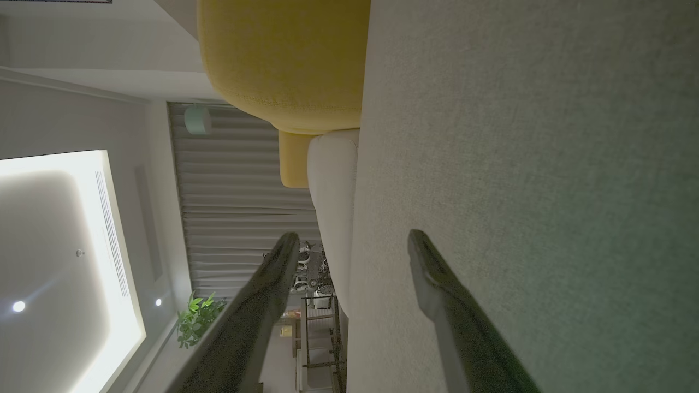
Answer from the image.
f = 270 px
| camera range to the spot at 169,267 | 12.6 feet |
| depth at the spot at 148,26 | 5.0 feet |
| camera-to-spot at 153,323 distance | 11.5 feet |
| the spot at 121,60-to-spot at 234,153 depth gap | 6.8 feet |
